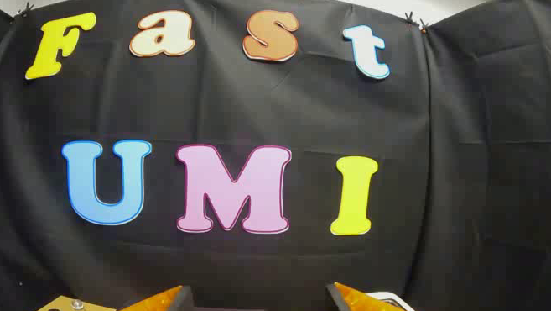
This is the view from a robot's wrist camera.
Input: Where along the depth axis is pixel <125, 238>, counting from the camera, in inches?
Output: about 29.4 inches
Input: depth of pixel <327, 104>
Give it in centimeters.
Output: about 90.9 centimeters
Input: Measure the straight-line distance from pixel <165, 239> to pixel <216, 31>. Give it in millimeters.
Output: about 813 millimeters
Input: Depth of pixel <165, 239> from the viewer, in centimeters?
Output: about 77.0 centimeters
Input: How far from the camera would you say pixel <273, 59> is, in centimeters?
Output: about 88.6 centimeters
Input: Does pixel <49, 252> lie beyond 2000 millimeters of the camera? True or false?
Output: false
